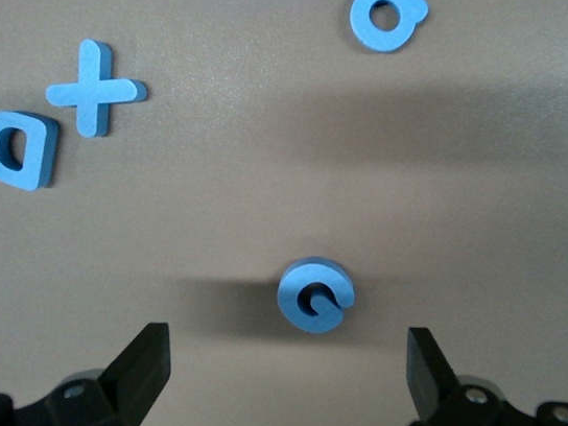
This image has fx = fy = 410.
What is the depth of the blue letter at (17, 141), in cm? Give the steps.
Real size ≈ 3.1 cm
Edge pixels: (10, 184), (22, 112)
Apparent size = √((22 − 10)² + (184 − 112)²) = 73 px
Distance from the camera = focal length × real size ÷ apparent size = 410 × 3.1 ÷ 73 = 17.4 cm
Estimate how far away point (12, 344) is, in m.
0.20
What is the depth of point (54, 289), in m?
0.19
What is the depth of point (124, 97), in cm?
16.0
